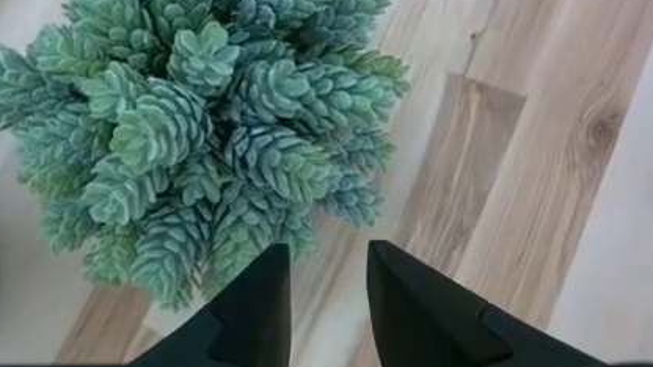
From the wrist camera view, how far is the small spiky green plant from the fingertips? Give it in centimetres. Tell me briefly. 6.2 cm in a straight line.
